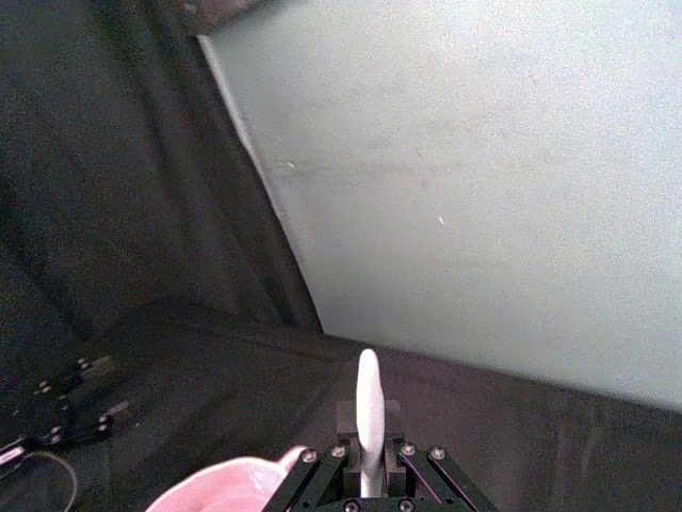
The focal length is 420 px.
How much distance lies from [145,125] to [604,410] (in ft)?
2.92

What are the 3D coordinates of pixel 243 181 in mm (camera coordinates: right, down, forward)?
(-217, -168, 937)

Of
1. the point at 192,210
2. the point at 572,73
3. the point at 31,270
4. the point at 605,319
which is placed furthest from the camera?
the point at 192,210

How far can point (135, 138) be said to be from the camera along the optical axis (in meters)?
0.84

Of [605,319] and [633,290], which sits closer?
[633,290]

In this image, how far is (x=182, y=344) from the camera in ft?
2.40

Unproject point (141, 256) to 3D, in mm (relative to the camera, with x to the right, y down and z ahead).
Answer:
(-434, -1, 911)

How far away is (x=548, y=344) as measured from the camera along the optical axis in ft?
2.54

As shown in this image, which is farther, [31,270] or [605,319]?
[31,270]

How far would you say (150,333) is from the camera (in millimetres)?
806

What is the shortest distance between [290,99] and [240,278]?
44.1cm

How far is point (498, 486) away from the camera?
1.163ft

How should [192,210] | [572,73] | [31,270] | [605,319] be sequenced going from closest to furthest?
[572,73] < [605,319] < [31,270] < [192,210]

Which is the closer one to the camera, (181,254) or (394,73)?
(394,73)

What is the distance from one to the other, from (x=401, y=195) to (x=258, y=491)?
0.56 metres

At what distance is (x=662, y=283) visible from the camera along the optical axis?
23.97 inches

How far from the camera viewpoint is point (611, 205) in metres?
0.59

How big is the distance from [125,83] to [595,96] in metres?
0.81

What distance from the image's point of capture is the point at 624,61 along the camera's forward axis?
50.2cm

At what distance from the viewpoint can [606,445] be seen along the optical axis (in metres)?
0.35

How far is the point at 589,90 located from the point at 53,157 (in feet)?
2.91

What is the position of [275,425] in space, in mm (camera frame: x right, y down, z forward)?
(-77, 200, 496)

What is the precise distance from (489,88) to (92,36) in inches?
27.91
